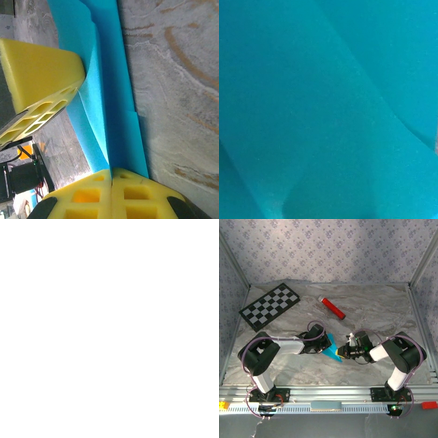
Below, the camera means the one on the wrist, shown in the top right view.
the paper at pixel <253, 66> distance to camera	7.1 centimetres.
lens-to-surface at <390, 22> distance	8.7 centimetres.
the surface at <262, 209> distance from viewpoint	8.0 centimetres.
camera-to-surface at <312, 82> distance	7.8 centimetres.
